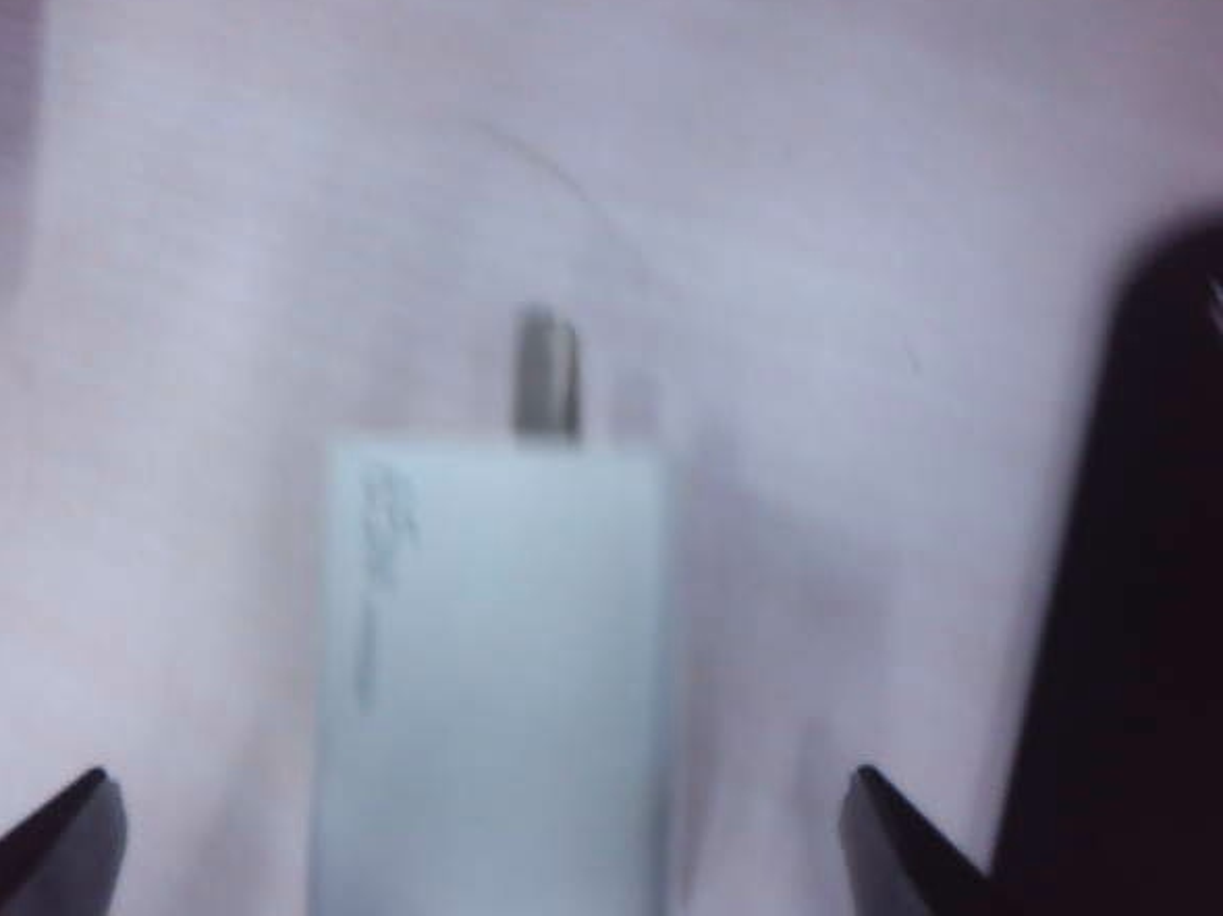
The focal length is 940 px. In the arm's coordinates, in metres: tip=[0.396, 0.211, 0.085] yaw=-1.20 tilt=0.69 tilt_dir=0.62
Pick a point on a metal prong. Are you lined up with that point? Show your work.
Metal prong: at (549, 374)
Spot straight below the gripper: (507, 759)
Error right in the picture: about -0.005 m, ignoring height (the point only appears right of the landing spot because of the viewpoint)
Error up in the picture: about 0.049 m
Picture right, in the arm's axes = (cos(yaw), sin(yaw)) = (cos(-1.20), sin(-1.20)) = (0.362, -0.932)
Picture up, in the arm's axes = (-sin(yaw), cos(yaw)) = (0.932, 0.362)
Move = error right * picture right + error up * picture up = -0.005 * (0.362, -0.932) + 0.049 * (0.932, 0.362) = (0.044, 0.022) m
Goal = tip + move = (0.396, 0.211) + (0.044, 0.022) = (0.440, 0.233) m
Length of the move = sqrt(0.044^2 + 0.022^2) = 0.049 m
Lined up (within 0.02 m)? 0.049 >= 0.02, so no
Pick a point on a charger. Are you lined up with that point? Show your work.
Charger: at (499, 669)
Spot straight below the gripper: (507, 759)
Error right in the picture: about -0.001 m
Error up in the picture: about 0.010 m
Picture right, in the arm's axes = (cos(yaw), sin(yaw)) = (cos(-1.20), sin(-1.20)) = (0.362, -0.932)
Picture up, in the arm's axes = (-sin(yaw), cos(yaw)) = (0.932, 0.362)
Move = error right * picture right + error up * picture up = -0.001 * (0.362, -0.932) + 0.010 * (0.932, 0.362) = (0.009, 0.005) m
Goal = tip + move = (0.396, 0.211) + (0.009, 0.005) = (0.405, 0.216) m
Length of the move = sqrt(0.009^2 + 0.005^2) = 0.010 m
Lined up (within 0.02 m)? 0.010 < 0.02, so yes
